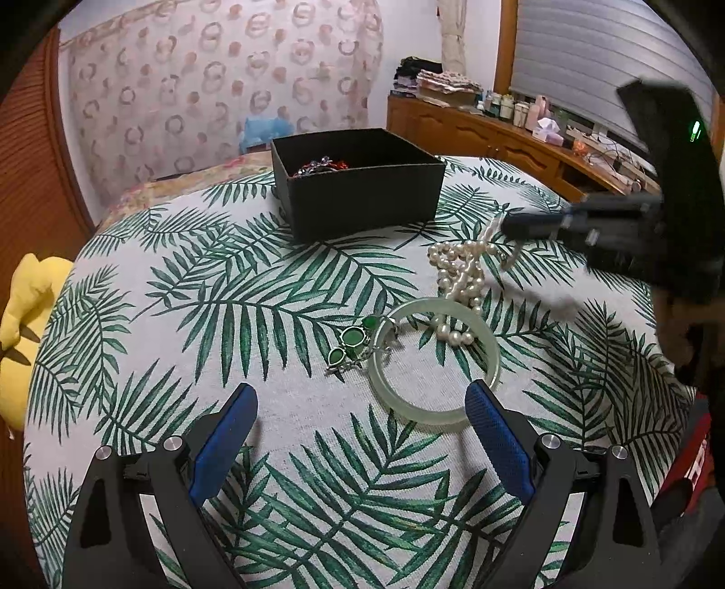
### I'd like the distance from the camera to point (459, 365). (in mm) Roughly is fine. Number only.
145

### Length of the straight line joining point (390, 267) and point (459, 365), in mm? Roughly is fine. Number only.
85

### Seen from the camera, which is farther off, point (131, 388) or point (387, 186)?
point (387, 186)

